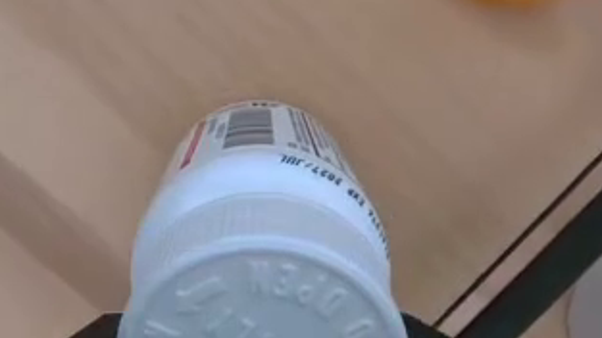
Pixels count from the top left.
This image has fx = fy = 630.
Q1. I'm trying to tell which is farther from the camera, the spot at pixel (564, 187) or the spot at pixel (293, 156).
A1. The spot at pixel (564, 187)

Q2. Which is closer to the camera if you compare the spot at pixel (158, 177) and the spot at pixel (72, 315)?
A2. The spot at pixel (158, 177)

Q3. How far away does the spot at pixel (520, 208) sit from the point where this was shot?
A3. 0.195 m

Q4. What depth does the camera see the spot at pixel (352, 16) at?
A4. 0.187 m

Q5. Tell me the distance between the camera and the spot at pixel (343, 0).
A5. 0.187 m

